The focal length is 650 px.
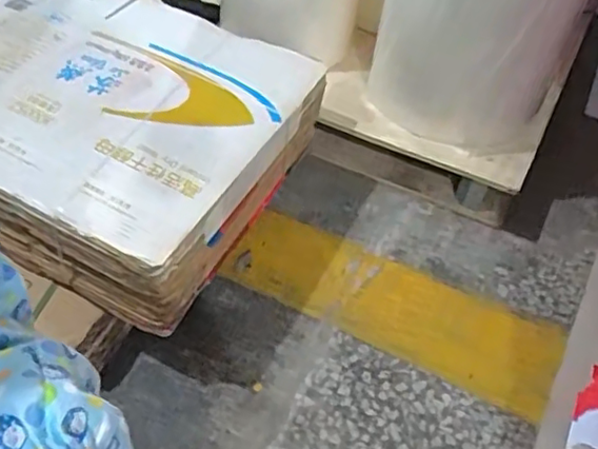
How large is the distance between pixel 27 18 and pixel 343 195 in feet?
1.788

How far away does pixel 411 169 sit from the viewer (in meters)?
1.049

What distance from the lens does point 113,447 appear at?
30.9cm

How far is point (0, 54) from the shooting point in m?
0.847

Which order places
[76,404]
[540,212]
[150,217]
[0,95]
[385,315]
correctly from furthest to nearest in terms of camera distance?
[540,212]
[385,315]
[0,95]
[150,217]
[76,404]

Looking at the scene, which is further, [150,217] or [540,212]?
[540,212]

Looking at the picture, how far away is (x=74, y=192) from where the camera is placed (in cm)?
71.2

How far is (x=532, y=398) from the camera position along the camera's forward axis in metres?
0.860

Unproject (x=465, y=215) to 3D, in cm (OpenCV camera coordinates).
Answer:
(25.8, -1.4, 103.0)

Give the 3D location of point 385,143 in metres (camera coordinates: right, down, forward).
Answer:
(0.128, -0.119, 0.971)

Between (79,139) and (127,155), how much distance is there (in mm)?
64

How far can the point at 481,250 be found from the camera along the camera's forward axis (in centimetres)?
99.2

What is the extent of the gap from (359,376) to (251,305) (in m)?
0.174

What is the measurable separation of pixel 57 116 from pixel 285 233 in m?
0.377

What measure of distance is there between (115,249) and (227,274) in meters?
0.263

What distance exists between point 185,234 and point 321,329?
28.1 cm

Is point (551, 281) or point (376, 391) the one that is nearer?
point (376, 391)

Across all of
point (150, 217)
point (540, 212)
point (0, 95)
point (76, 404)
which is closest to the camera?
point (76, 404)

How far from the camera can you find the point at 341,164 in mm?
1070

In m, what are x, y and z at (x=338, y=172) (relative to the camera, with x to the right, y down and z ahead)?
(0.064, -0.085, 1.065)

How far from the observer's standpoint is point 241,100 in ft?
2.774

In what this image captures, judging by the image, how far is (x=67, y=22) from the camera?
90.7cm

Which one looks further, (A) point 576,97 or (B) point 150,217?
(A) point 576,97
